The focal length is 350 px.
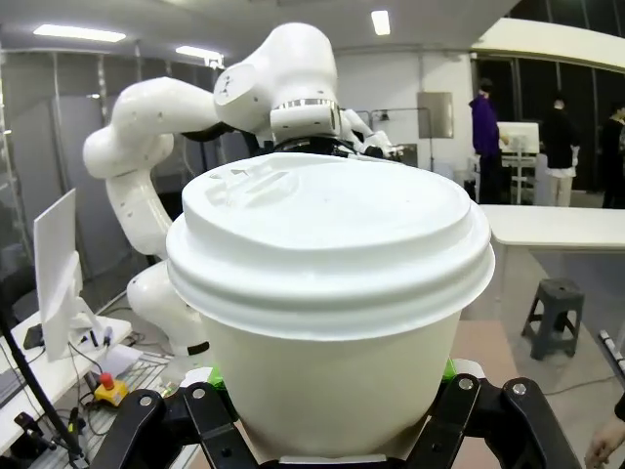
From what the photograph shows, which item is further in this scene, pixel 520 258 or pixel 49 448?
pixel 520 258

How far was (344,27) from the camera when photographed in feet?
13.342

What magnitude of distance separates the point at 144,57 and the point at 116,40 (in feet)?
1.582

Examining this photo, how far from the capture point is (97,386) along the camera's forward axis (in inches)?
33.40

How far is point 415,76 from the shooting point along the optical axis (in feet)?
18.708

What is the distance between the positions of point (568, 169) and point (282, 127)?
4.216 m

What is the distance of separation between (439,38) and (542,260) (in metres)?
3.652

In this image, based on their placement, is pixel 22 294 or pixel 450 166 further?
pixel 450 166

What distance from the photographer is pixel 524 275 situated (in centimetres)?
295.9

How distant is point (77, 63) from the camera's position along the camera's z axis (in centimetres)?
250.1

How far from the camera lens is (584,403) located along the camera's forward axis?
1.433 m

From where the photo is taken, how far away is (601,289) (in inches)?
95.70

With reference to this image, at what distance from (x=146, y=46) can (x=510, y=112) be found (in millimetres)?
5846

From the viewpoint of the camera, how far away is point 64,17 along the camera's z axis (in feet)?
6.564

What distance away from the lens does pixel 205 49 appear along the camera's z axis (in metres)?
4.171

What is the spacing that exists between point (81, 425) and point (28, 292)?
2.021 m

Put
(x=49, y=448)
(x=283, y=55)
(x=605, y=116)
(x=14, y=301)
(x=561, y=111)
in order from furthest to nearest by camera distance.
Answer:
1. (x=605, y=116)
2. (x=561, y=111)
3. (x=14, y=301)
4. (x=49, y=448)
5. (x=283, y=55)

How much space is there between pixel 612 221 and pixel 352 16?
3486 millimetres

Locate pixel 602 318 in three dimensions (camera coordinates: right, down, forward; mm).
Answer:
(2285, 596, 2094)

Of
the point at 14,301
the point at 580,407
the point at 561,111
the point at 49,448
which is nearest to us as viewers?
the point at 49,448

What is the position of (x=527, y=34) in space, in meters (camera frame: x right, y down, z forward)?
(3.706, -3.586, 4.568)

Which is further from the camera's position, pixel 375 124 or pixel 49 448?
pixel 375 124

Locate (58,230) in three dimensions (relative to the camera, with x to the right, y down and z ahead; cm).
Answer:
(-73.8, -3.6, 84.3)
